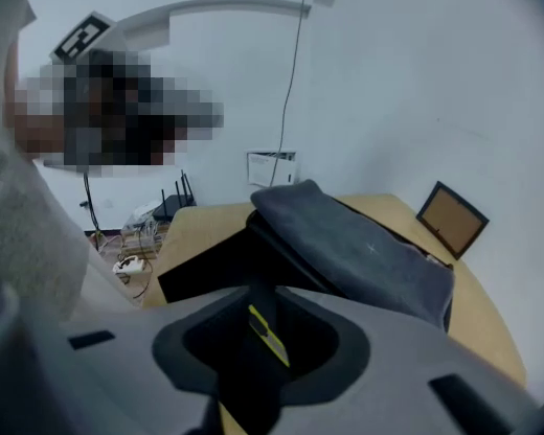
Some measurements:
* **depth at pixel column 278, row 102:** 69.5cm
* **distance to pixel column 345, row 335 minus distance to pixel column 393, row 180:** -35.7cm
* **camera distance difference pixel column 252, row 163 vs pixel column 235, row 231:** 58.7cm
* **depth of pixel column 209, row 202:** 100.3cm
